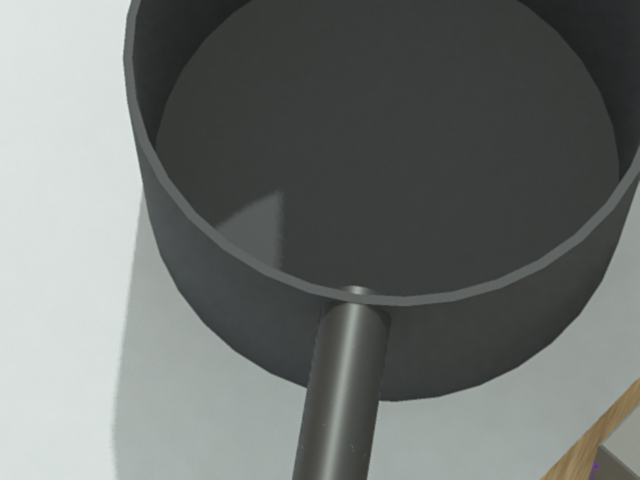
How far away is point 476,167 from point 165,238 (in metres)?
0.12

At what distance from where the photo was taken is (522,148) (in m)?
1.02

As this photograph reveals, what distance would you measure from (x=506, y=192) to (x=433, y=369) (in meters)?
0.08

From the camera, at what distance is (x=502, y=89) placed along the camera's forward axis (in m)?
1.02

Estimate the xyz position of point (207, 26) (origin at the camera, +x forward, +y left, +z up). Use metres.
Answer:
(1.026, 0.039, 0.074)

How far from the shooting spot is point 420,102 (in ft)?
3.36

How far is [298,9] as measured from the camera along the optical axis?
3.401 feet

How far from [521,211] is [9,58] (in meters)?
0.19

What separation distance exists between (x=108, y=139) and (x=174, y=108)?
2.5cm

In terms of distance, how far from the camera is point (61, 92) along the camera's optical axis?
1028 mm

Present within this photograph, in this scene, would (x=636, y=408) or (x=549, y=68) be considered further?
(x=549, y=68)

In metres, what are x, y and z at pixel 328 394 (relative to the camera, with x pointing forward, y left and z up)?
(0.881, -0.003, -0.046)

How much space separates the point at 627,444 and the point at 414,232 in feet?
0.39

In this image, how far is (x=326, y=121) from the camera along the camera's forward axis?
1.02 m

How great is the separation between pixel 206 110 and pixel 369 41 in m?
0.06

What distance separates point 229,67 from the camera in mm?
1028

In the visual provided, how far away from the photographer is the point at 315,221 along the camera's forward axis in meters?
1.01

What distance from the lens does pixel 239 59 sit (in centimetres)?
102.9

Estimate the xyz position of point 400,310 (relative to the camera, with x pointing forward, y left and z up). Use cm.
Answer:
(90.1, -2.4, -2.1)
